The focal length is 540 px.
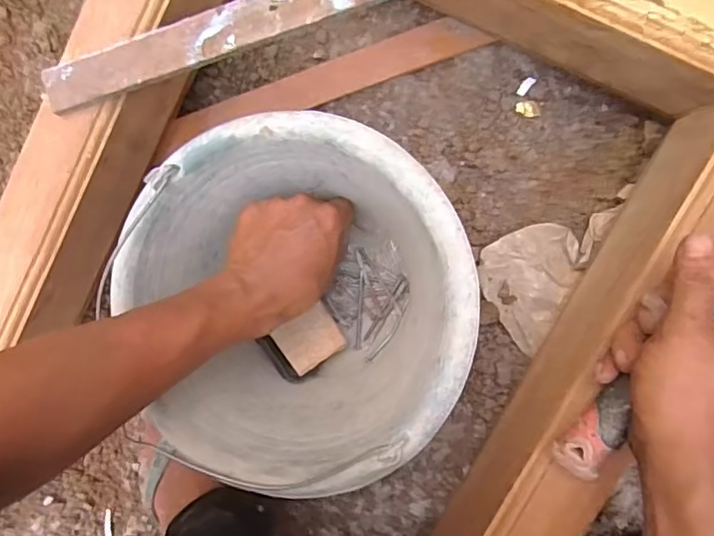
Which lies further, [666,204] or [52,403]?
[666,204]

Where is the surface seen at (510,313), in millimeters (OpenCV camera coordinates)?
(142, 43, 532)

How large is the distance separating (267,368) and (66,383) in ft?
0.806

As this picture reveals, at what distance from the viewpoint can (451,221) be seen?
13.87 inches

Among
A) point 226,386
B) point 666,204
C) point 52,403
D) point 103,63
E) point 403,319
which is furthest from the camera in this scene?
point 403,319

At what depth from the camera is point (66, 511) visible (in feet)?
1.802

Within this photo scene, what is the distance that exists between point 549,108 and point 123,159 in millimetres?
391

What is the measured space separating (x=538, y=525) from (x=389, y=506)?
0.174 metres

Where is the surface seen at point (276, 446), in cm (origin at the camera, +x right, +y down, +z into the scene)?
(-6.1, 13.2, 39.8)

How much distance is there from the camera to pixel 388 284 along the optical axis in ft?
1.676

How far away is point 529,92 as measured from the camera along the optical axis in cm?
52.9

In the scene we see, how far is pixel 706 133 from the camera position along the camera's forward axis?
0.415 m

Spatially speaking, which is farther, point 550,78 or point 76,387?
point 550,78

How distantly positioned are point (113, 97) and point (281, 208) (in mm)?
151

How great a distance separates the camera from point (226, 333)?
14.44 inches

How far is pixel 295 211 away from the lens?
422mm

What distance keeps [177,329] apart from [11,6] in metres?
0.418

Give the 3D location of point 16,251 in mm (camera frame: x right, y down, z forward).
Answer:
(-263, -12, 394)

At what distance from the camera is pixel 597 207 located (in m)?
0.540

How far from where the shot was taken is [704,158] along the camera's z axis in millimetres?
399

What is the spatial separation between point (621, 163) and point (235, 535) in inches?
18.22

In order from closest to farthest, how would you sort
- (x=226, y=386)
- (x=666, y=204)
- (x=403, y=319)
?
(x=666, y=204) < (x=226, y=386) < (x=403, y=319)

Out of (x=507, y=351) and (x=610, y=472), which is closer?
(x=610, y=472)
